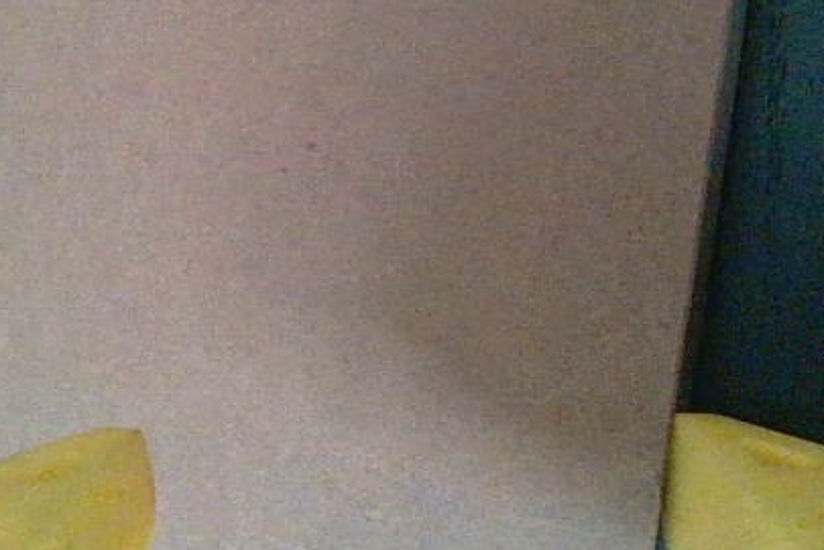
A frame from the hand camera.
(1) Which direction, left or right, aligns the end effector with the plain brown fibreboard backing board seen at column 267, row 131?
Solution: Should be left.
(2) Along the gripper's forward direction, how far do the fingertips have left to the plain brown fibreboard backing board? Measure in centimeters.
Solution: The plain brown fibreboard backing board is 5.8 cm ahead.
